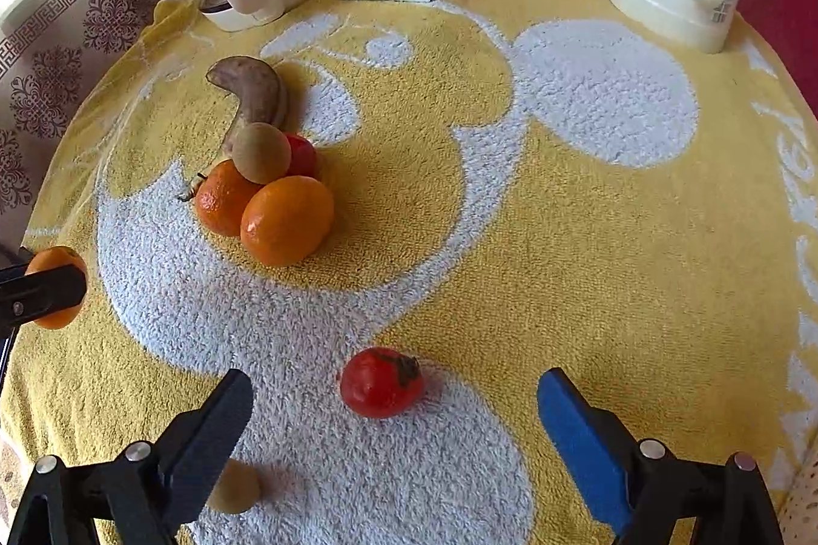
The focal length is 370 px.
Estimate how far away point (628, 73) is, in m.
0.186
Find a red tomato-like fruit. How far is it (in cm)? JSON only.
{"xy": [381, 383], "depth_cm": 12.4}
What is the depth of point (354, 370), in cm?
13.0
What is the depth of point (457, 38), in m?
0.219
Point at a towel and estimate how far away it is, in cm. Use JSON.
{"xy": [552, 184], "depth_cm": 16.7}
